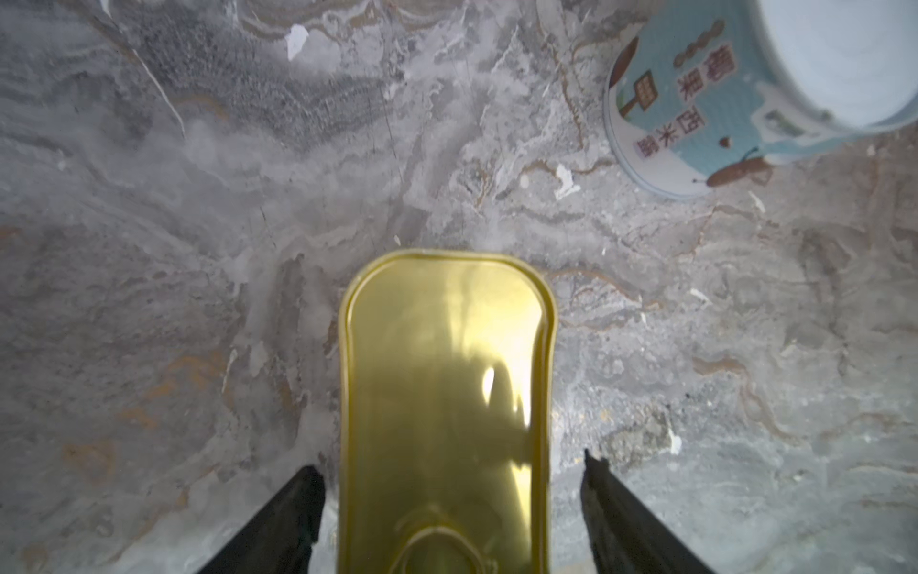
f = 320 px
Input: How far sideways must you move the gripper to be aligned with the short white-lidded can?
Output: To be in line with the short white-lidded can, the fingertips should slide 3.4 in right.
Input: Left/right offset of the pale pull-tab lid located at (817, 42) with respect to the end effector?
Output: Measured sideways from the fingers, the position of the pale pull-tab lid located at (817, 42) is 4.0 in right.
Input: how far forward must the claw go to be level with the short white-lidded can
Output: To be level with the short white-lidded can, the gripper must still advance 1.8 in.
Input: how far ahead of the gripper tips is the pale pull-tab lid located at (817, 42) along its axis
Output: The approach-axis offset between the TCP and the pale pull-tab lid located at (817, 42) is 1.7 in.
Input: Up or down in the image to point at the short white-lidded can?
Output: For the fingers to point right at the short white-lidded can, the wrist-cam view says move up.
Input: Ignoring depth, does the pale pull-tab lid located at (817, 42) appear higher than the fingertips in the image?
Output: Yes.
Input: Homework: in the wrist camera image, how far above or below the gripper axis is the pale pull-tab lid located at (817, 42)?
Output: In the end effector frame, the vertical misalignment between the approach axis and the pale pull-tab lid located at (817, 42) is 4.2 in up.
